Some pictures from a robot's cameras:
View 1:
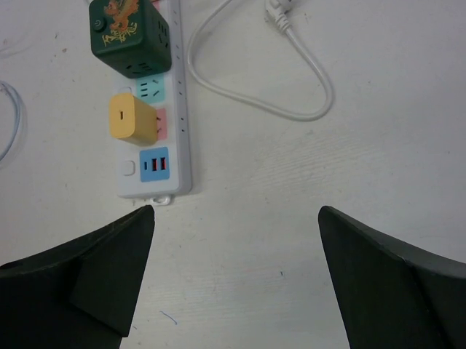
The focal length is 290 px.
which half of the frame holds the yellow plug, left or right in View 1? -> left
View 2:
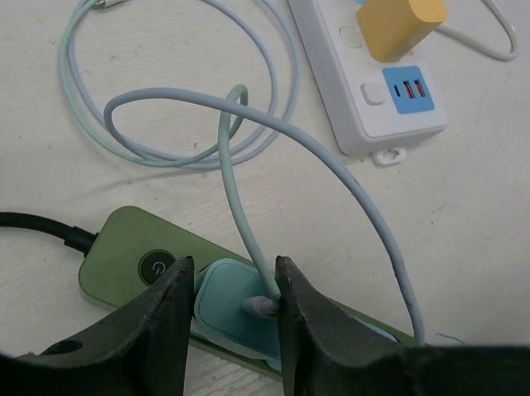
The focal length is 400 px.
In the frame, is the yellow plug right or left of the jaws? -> right
